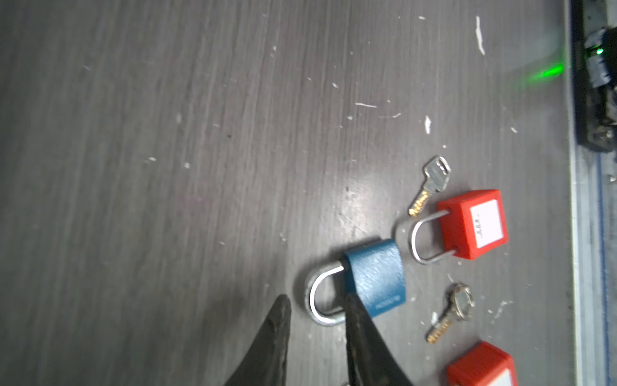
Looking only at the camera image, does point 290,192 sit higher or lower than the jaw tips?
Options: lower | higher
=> higher
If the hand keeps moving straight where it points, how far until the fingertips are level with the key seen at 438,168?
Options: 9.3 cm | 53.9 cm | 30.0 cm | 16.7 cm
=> 9.3 cm
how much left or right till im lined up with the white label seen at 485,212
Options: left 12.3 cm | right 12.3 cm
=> right 12.3 cm
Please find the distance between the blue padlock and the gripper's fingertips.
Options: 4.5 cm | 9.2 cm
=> 4.5 cm
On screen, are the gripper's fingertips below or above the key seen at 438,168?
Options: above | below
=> below
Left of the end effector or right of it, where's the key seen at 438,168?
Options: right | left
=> right
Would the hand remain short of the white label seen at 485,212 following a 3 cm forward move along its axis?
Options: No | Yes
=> Yes
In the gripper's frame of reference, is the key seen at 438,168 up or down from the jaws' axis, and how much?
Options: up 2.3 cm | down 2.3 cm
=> up 2.3 cm
